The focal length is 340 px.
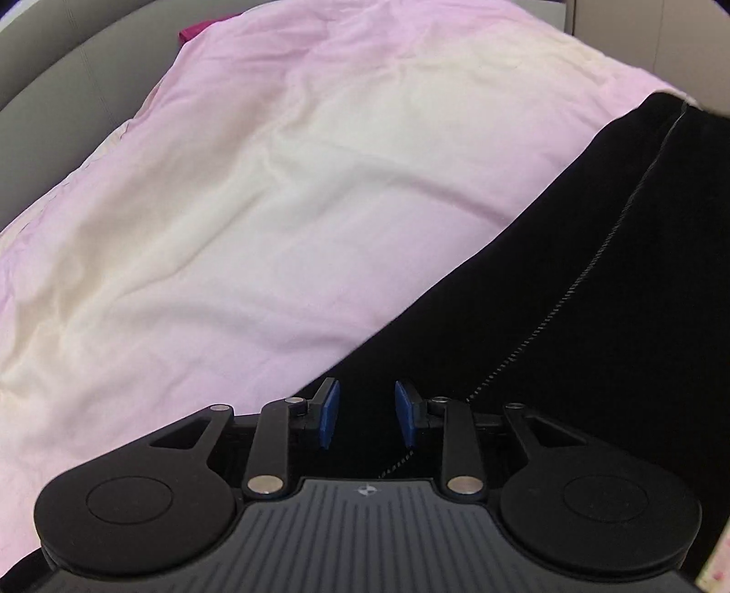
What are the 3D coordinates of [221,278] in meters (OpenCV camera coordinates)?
(-0.088, -0.017, 0.192)

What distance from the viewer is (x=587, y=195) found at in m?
0.168

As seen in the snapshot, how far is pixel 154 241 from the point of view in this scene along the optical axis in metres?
0.208

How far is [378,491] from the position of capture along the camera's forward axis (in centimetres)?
6.1

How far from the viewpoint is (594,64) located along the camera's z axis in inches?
12.96

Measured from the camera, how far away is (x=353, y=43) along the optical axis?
342mm

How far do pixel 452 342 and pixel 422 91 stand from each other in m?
0.269

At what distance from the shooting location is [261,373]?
16.2 cm

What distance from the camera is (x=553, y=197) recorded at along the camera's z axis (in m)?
0.173

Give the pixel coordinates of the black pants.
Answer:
[570, 283]

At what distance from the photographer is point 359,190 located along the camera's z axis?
0.745ft

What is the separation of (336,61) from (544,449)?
0.413 metres

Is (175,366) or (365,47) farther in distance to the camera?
(365,47)

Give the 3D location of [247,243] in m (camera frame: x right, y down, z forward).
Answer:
(-0.076, -0.040, 0.206)

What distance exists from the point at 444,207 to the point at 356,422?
0.145 metres

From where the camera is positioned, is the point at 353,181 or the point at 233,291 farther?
the point at 353,181

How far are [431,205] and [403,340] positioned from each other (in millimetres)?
104
